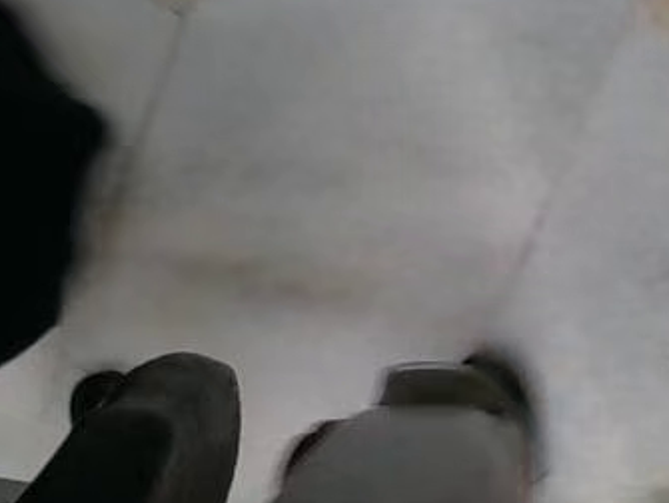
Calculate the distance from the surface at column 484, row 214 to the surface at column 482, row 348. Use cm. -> 9.8
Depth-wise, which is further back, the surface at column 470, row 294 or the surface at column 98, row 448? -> surface at column 470, row 294
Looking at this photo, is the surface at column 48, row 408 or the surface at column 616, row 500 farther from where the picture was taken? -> surface at column 48, row 408
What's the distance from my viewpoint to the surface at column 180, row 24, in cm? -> 61.6
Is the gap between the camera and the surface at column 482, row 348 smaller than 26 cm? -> no
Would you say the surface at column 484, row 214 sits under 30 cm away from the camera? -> no
